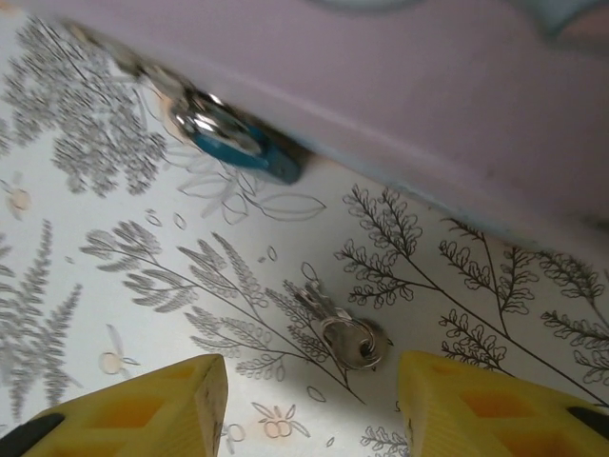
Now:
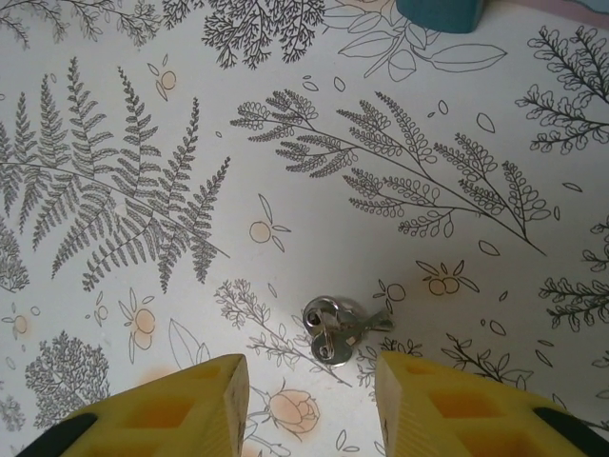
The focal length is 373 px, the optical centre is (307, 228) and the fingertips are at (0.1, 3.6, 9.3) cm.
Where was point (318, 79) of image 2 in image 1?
[160, 214]
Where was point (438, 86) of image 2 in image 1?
[267, 232]
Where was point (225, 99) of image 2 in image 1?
[75, 225]
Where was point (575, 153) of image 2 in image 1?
[386, 308]
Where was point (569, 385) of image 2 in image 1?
out of view
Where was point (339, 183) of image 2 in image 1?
[181, 320]
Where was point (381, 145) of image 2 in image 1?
[218, 285]
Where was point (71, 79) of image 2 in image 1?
out of view
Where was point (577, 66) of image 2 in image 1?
[384, 225]
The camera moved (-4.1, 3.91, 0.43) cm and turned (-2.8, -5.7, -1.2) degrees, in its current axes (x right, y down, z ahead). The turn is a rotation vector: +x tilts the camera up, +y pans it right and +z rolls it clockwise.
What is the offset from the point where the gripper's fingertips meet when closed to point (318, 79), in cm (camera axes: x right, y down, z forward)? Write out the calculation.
Match in image 1: (160, 214)
Lens distortion: small
Without the rotation = (160, 214) rotated by (2.8, 5.7, 1.2) degrees = (201, 194)
Shift in x = 201 − 318 = -117 px
Pixels from centre = 201 − 307 = -106 px
Depth = (focal length × move right − pixels from centre × move ahead) ÷ shift = (373 × (-4.1) − (-106) × 0.43) ÷ (-117) = (-1529.3 − (-45.58)) ÷ (-117) = -1483.72 ÷ (-117) = 12.7 cm
Right of the camera = (x − centre x) × depth ÷ focal length = (318 − 307) × 12.7 ÷ 373 = 0.4 cm
Down from the camera = (y − centre y) × depth ÷ focal length = (79 − 228) × 12.7 ÷ 373 = -5.1 cm
From the fingertips = (right, down, depth) − fingertips = (0.4, -5.1, 12.7) − (0.1, 3.6, 9.3) = (0.3, -8.7, 3.4) cm
Would the fingertips close on that exact spot? no
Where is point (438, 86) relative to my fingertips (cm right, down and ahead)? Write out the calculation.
Match in image 1: (267, 232)
Lens distortion: small
Without the rotation = (267, 232) rotated by (2.8, 5.7, 1.2) degrees = (304, 213)
Shift in x = 304 − 438 = -134 px
Pixels from centre = 304 − 307 = -3 px
Depth = (focal length × move right − pixels from centre × move ahead) ÷ shift = (373 × (-4.1) − (-3) × 0.43) ÷ (-134) = (-1529.3 − (-1.29)) ÷ (-134) = -1528.01 ÷ (-134) = 11.4 cm
Right of the camera = (x − centre x) × depth ÷ focal length = (438 − 307) × 11.4 ÷ 373 = 4.0 cm
Down from the camera = (y − centre y) × depth ÷ focal length = (86 − 228) × 11.4 ÷ 373 = -4.3 cm
From the fingertips = (right, down, depth) − fingertips = (4.0, -4.3, 11.4) − (0.1, 3.6, 9.3) = (3.9, -7.9, 2.1) cm
Would the fingertips close on that exact spot? no
